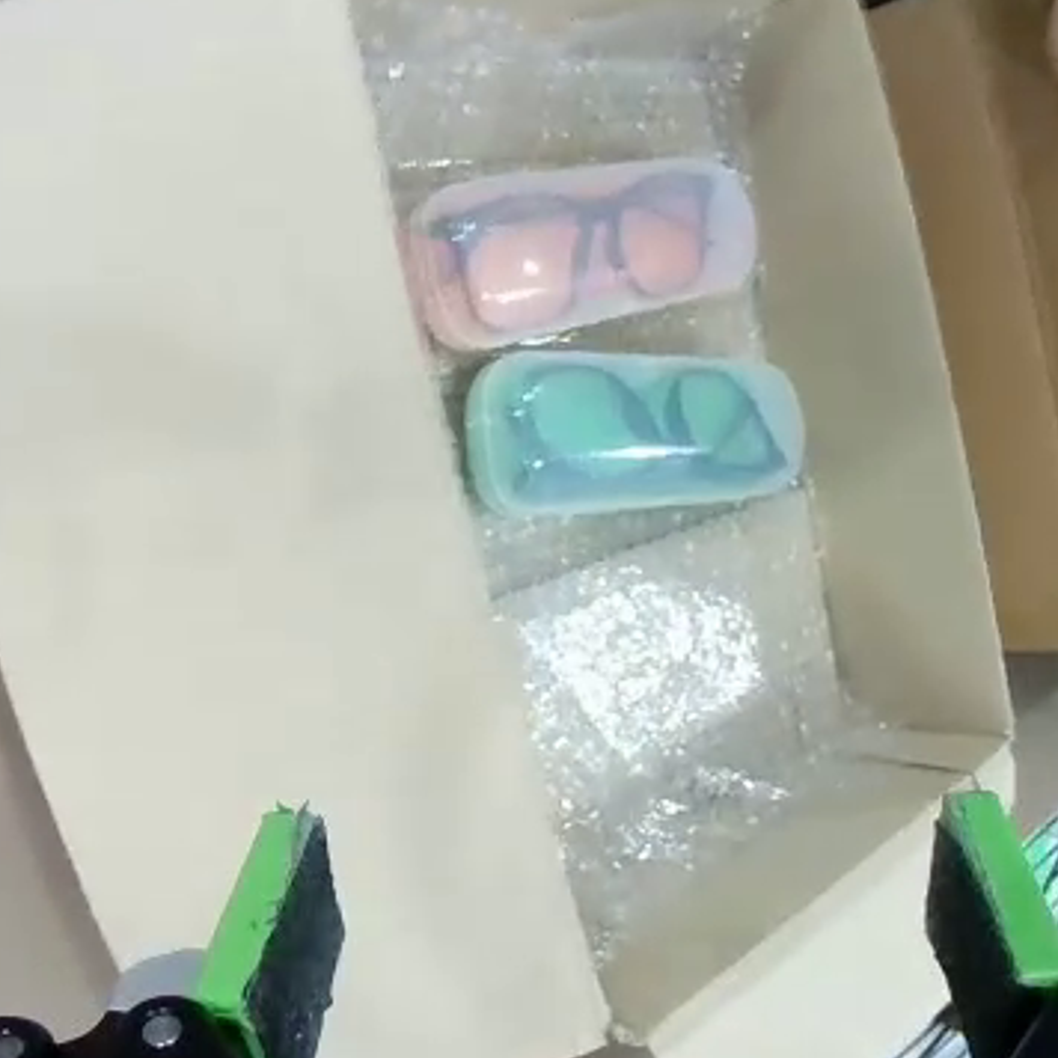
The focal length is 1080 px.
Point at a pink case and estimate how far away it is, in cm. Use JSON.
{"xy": [521, 254], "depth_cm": 38.7}
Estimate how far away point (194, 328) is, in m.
0.258
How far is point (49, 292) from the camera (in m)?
0.245
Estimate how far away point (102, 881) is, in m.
0.254
